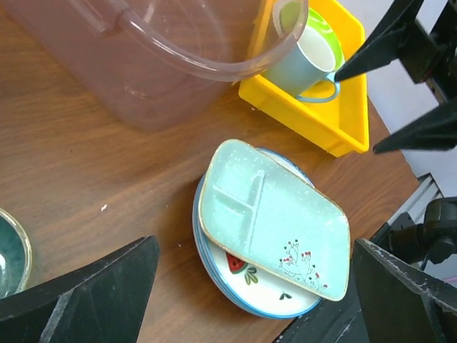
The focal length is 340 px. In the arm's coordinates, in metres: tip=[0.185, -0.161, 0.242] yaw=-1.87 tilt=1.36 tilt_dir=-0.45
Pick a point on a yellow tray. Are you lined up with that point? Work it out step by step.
Yellow tray: pixel (315, 124)
Where the gripper would land if it went straight down: (121, 306)
Error right in the image: about 0.226 m
Error up in the image: about 0.283 m
Image right, in the arm's axes = (cos(yaw), sin(yaw)) = (cos(-1.87), sin(-1.87)) = (-0.295, -0.956)
Image up, in the arm's axes = (-sin(yaw), cos(yaw)) = (0.956, -0.295)
Move = error right * image right + error up * image up = 0.226 * (-0.295, -0.956) + 0.283 * (0.956, -0.295) = (0.204, -0.300) m
New position = tip + move = (0.185, -0.161) + (0.204, -0.300) = (0.389, -0.461) m
Distance to move = sqrt(0.204^2 + (-0.300)^2) = 0.363 m
Lined up (within 0.02 m)? 0.363 >= 0.02, so no
